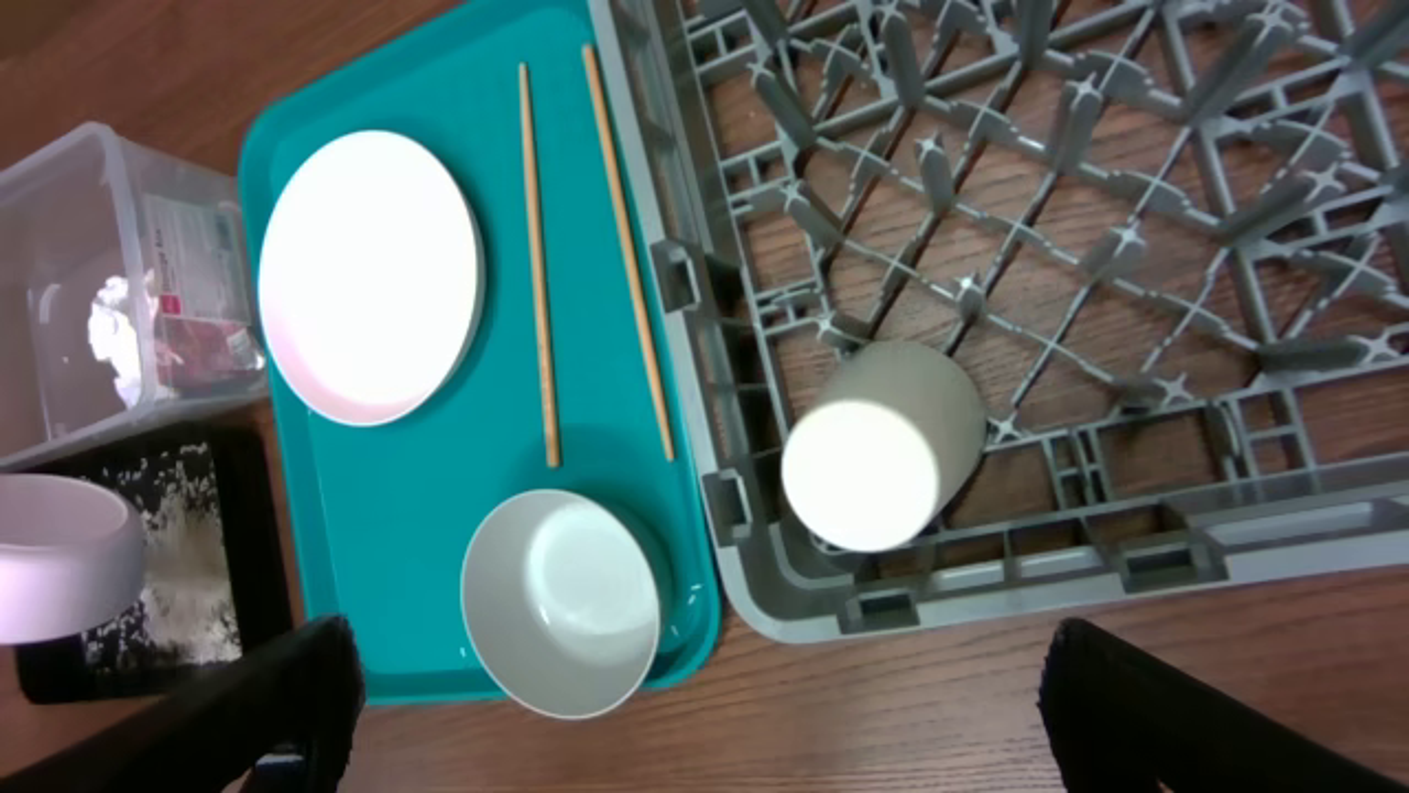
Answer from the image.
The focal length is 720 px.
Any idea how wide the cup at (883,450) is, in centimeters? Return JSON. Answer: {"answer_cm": 5.6}
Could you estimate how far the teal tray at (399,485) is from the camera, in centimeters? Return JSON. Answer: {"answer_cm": 47.0}
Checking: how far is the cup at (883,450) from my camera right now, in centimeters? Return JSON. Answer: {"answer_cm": 24.6}
